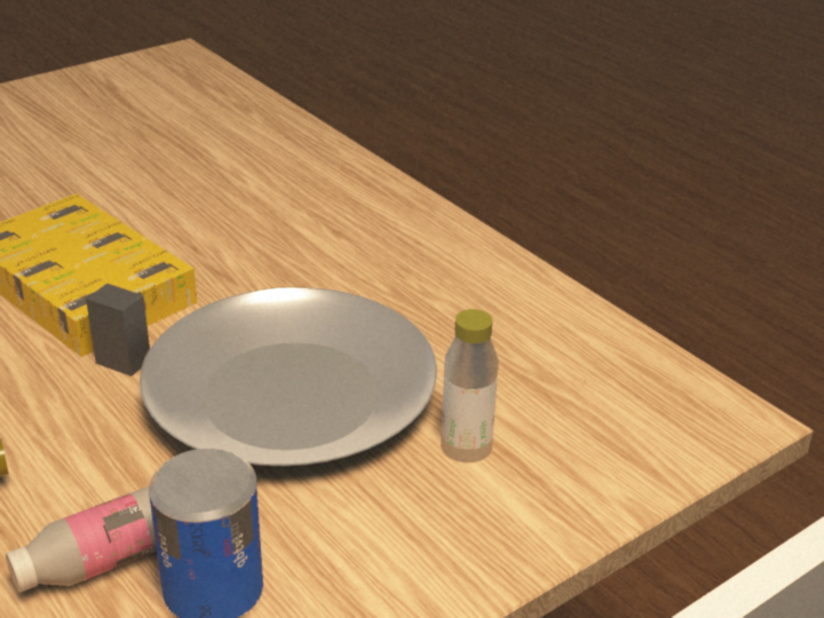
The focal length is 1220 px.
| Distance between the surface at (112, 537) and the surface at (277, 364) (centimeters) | 28 centimeters |
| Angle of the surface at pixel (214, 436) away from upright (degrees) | 65 deg |
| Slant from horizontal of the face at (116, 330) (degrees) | 90 deg |
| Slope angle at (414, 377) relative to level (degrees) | 30 deg |
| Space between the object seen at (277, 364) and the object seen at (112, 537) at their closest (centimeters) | 6 centimeters |
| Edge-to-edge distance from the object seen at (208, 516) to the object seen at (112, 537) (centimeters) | 1 centimeter |
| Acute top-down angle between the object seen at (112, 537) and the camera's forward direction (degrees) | 56 deg |
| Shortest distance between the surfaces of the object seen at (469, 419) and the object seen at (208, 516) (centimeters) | 20 centimeters |
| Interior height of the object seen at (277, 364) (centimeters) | 3 centimeters |
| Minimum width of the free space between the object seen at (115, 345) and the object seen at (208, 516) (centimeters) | 24 centimeters |
